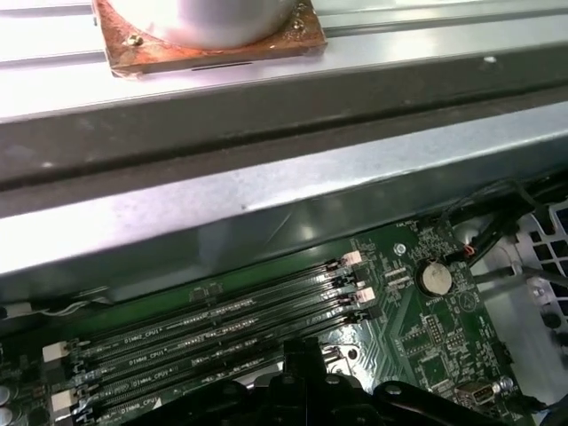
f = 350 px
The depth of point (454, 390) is two hundred two millimetres.
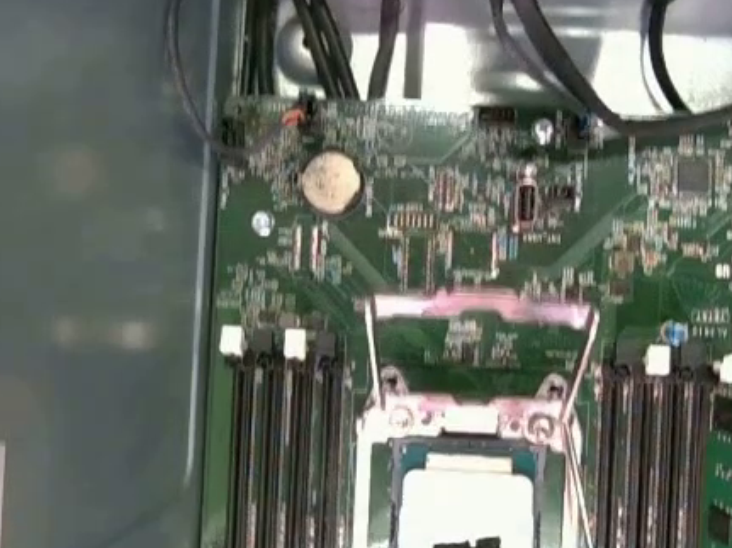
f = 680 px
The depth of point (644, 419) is two hundred fifteen millimetres.
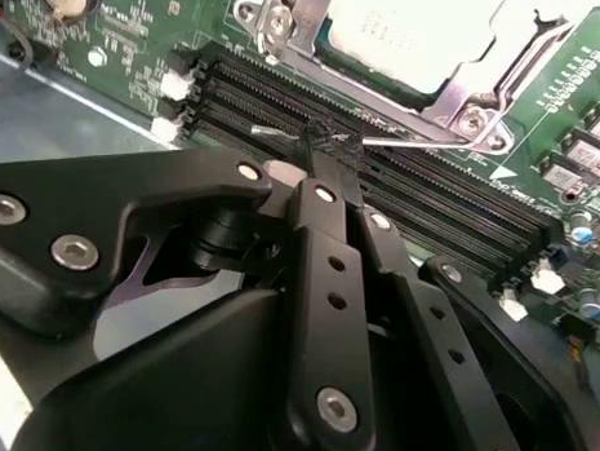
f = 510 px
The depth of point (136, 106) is two hundred eight millimetres.
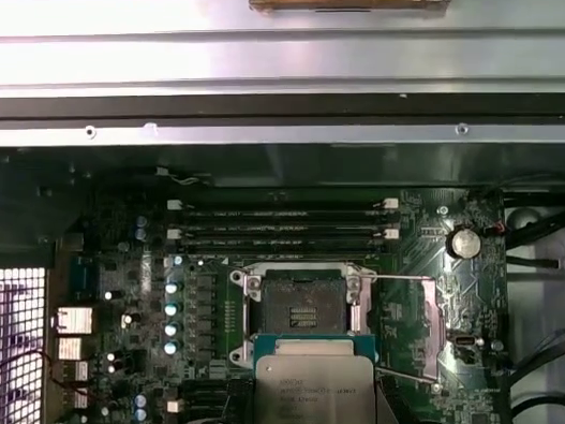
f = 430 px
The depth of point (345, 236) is two hundred ninety-eight millimetres.
